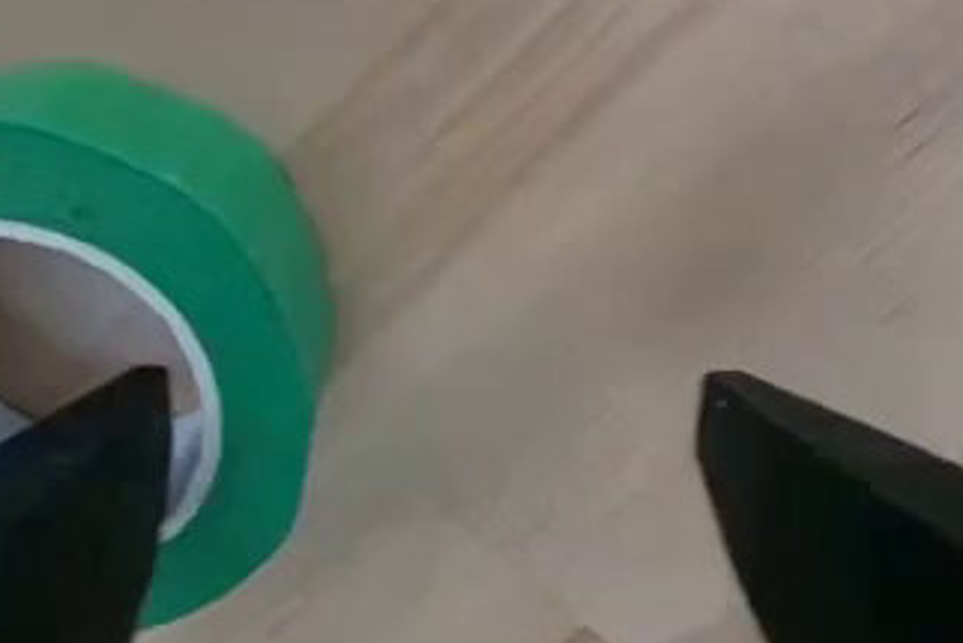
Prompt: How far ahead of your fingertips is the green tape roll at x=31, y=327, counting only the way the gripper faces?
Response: 1.1 centimetres

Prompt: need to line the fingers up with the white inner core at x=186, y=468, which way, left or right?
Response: Left

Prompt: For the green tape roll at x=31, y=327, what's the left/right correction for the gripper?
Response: Left by 4.9 centimetres

